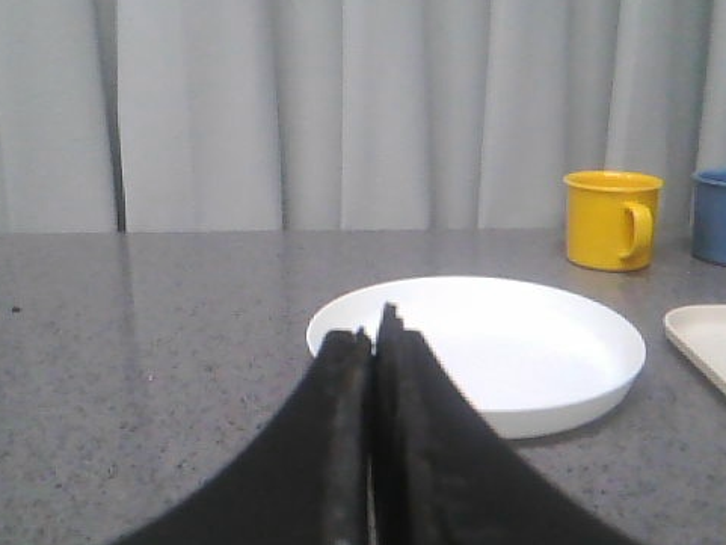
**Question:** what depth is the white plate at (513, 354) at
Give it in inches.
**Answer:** Approximately 17.4 in.

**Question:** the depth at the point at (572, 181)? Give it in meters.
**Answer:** That's 0.590 m.

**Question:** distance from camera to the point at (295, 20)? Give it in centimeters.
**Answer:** Depth: 67.0 cm.

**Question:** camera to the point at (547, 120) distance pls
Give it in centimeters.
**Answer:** It's 69.0 cm away.

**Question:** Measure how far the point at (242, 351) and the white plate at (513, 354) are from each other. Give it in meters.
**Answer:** The distance is about 0.162 m.

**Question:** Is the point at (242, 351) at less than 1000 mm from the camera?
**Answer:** yes

